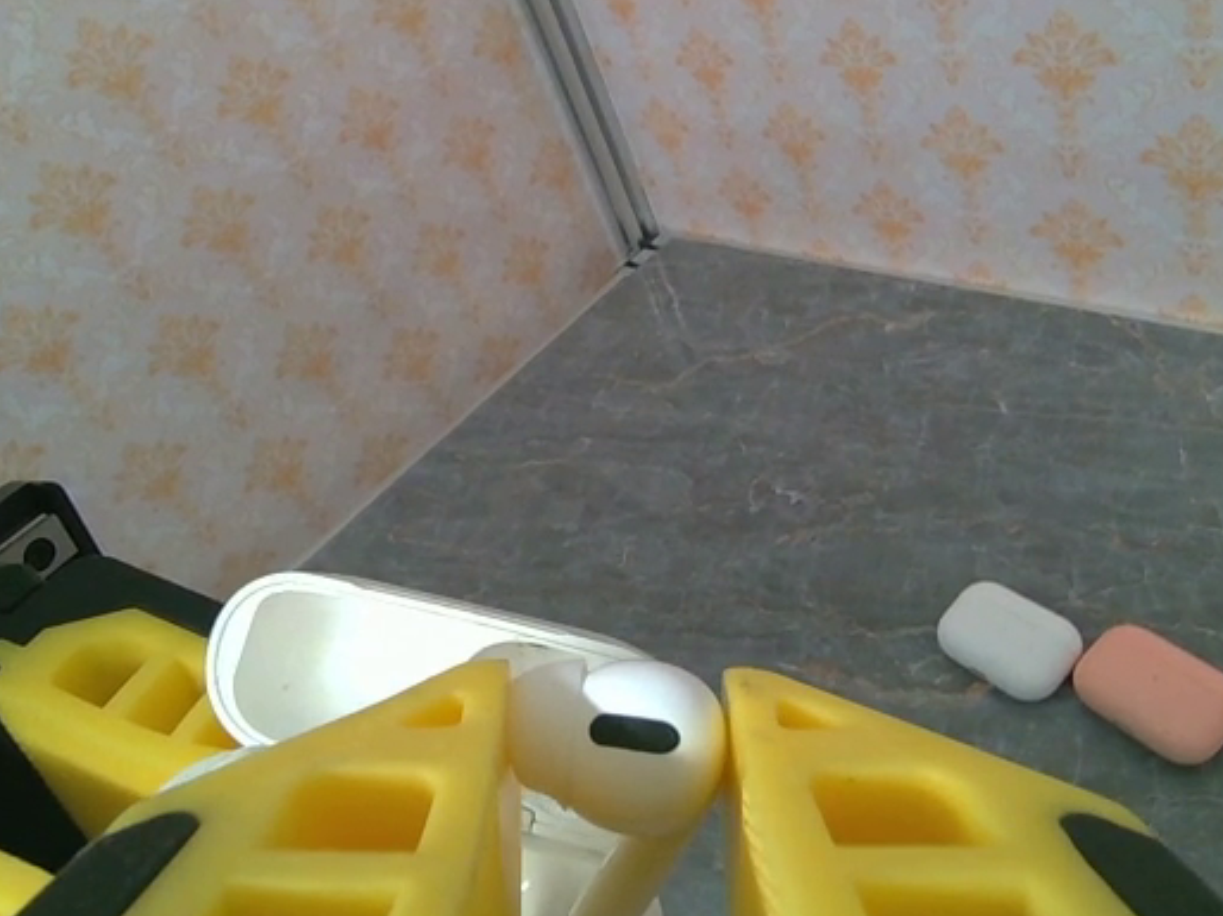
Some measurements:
1. I want to know how far the small white case at <1014, 643> is from the camera. Roughly is fine.
About 42 centimeters.
2. Set the gripper width for the small white case at <1014, 643>: how wide is it? Roughly is fine.
About 4 centimeters.
3. what depth is the pink case at <1169, 698> at
Roughly is fine.
About 38 centimeters.
